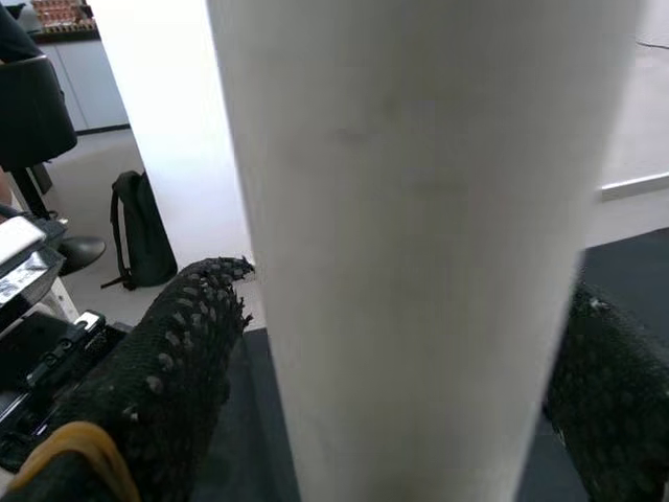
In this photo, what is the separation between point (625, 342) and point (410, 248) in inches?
1.68

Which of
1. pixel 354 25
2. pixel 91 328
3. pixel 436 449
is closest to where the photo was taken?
pixel 354 25

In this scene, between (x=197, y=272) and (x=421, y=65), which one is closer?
(x=421, y=65)

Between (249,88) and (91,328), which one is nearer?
(249,88)

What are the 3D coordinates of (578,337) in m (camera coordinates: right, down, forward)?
(0.041, 0.015, 0.070)

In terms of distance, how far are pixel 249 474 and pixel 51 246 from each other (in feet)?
0.503

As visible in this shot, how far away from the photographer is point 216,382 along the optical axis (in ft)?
0.248

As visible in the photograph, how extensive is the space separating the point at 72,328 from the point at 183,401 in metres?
0.163

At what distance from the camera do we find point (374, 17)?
0.038 m

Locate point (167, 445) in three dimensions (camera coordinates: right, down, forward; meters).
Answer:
(-0.024, 0.028, 0.060)

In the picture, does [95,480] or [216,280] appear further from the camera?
[216,280]

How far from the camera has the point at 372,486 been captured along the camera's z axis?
2.67 inches

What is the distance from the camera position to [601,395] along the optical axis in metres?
0.065

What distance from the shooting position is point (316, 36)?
4.0 cm

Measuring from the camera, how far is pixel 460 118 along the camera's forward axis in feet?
0.133

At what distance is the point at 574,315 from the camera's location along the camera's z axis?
0.072m

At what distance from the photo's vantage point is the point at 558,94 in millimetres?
41

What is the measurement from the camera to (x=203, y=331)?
0.238 ft

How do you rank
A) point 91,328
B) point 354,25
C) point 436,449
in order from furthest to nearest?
1. point 91,328
2. point 436,449
3. point 354,25

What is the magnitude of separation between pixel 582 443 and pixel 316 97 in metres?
0.069

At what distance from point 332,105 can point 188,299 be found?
47mm

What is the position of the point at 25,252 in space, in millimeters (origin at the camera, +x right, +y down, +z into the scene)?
(-119, 2, 162)
